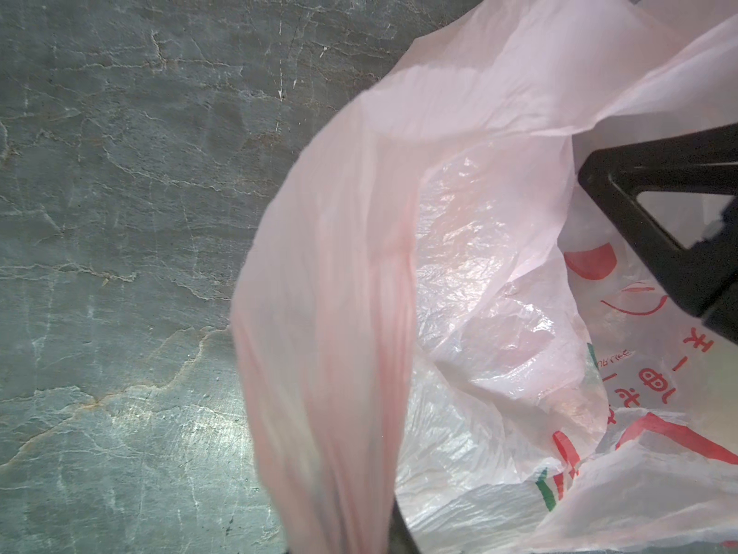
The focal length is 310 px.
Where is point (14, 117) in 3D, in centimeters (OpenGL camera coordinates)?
(-18.4, 7.7, -14.7)

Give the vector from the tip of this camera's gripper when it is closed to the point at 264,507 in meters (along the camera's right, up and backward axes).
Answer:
(-0.061, -0.090, -0.104)

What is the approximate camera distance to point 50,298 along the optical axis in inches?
6.12

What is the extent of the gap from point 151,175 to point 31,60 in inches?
2.98

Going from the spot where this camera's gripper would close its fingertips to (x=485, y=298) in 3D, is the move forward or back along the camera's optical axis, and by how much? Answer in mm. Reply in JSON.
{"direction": "forward", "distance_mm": 51}

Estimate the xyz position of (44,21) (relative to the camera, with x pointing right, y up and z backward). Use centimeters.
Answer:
(-17.3, 12.7, -15.0)

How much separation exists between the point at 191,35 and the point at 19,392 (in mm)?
208

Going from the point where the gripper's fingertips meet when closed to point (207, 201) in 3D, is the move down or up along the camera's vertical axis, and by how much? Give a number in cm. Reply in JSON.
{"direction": "up", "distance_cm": 9.1}

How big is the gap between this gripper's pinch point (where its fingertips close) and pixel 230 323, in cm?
12.6

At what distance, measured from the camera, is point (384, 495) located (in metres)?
0.067

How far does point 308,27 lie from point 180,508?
11.68 inches

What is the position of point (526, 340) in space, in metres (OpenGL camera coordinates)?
(0.079, -0.030, -0.162)

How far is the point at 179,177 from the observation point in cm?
17.7

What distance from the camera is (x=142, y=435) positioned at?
0.173 m

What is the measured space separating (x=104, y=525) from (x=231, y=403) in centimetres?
8.4

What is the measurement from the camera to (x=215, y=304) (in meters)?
0.186

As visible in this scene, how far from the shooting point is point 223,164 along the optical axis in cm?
18.6

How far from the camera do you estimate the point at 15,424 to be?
0.152 meters

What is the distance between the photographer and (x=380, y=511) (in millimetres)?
63

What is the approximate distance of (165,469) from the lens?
178 mm

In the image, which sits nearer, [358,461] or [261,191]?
[358,461]

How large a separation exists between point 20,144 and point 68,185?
2.7cm

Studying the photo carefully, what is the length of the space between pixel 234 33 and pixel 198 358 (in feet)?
0.628

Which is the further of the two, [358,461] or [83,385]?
[83,385]

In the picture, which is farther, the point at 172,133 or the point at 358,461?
the point at 172,133
